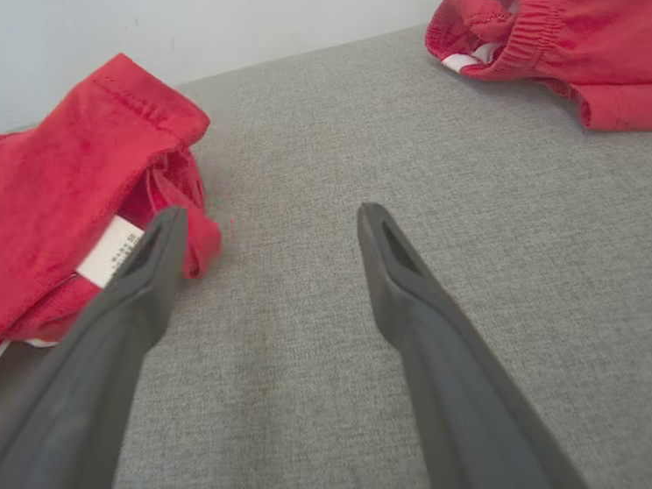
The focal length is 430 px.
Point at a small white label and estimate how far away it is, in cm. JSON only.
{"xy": [97, 268], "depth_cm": 16.5}
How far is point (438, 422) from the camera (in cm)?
6.3
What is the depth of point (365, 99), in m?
0.280
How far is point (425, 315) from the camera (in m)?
0.076
